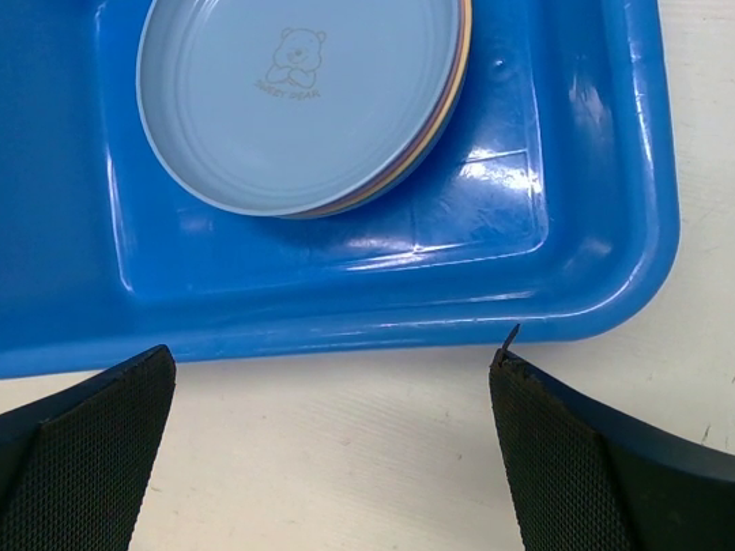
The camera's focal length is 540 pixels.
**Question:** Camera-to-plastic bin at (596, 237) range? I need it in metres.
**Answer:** 0.25 m

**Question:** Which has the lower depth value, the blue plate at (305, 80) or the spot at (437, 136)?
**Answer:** the spot at (437, 136)

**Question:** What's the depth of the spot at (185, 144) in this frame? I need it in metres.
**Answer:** 0.33 m

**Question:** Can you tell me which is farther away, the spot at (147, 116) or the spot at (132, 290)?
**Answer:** the spot at (132, 290)

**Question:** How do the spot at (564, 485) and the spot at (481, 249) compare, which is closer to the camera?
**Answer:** the spot at (564, 485)

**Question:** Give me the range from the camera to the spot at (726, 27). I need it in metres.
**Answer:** 0.30 m

